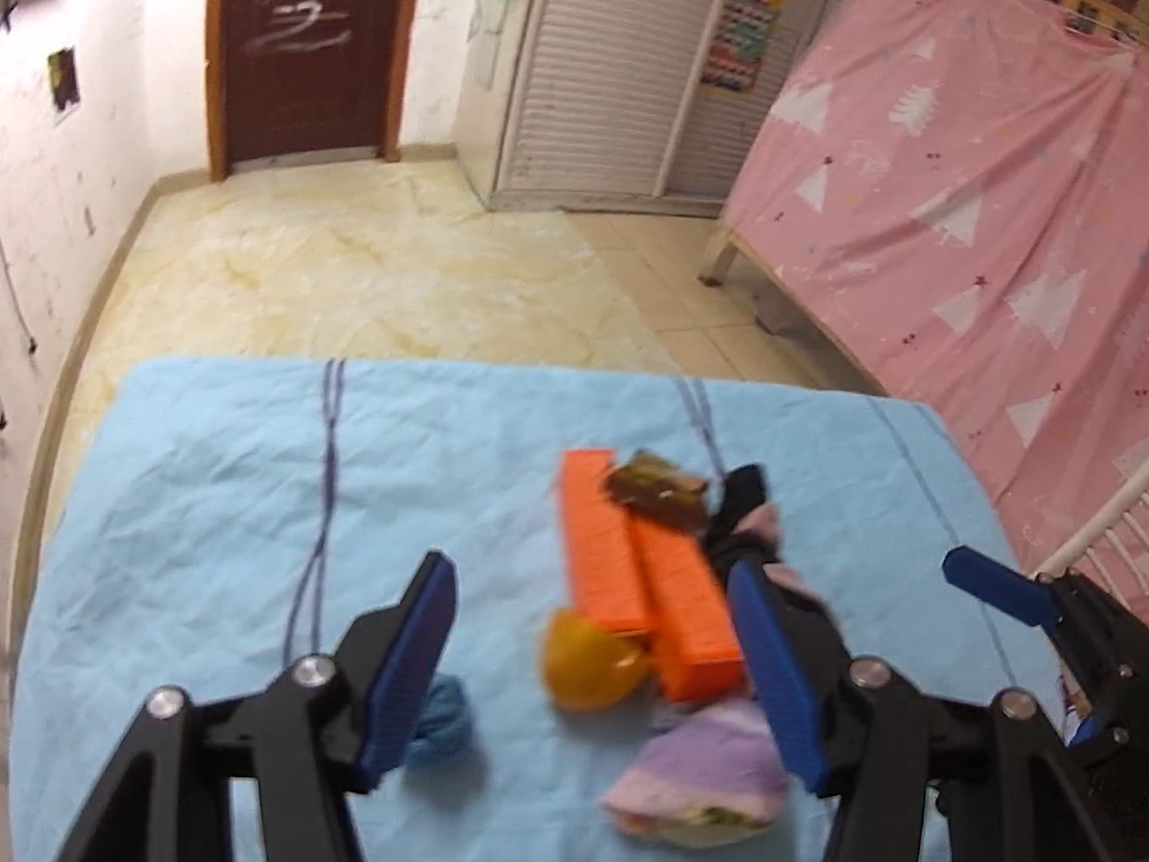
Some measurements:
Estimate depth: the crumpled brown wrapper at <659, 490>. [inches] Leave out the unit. 9.0
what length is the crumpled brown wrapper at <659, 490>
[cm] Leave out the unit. 4.6
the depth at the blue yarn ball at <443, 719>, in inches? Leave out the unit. 6.0
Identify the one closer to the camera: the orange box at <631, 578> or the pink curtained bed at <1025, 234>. orange box
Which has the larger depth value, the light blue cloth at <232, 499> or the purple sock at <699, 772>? light blue cloth
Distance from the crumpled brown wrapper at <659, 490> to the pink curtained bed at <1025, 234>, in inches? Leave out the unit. 55.9
